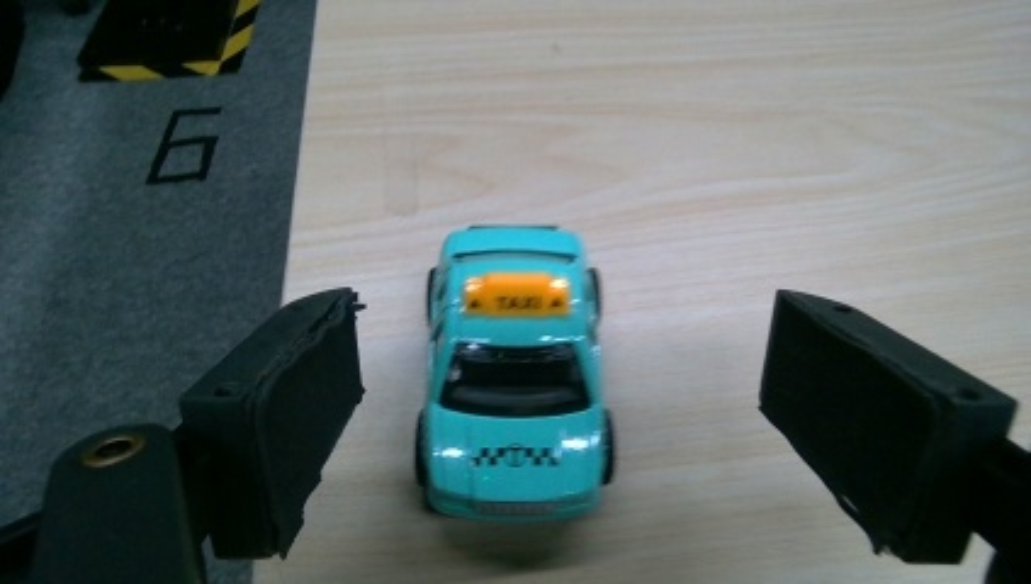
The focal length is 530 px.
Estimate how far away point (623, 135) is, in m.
0.174
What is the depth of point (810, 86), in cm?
19.0
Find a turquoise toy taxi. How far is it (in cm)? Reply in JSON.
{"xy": [516, 388], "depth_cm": 10.1}
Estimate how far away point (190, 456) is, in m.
0.064
